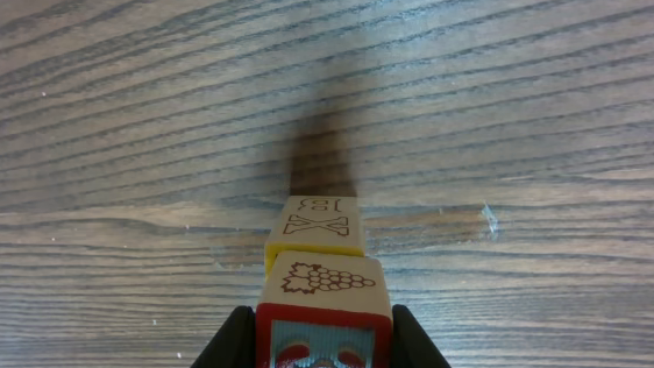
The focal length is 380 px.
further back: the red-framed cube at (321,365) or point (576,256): point (576,256)
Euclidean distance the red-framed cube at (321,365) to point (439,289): 11.3 cm
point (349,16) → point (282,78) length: 3.6 cm
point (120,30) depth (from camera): 15.5 cm
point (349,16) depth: 15.0 cm
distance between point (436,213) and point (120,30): 15.6 cm
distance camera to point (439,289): 17.8 cm
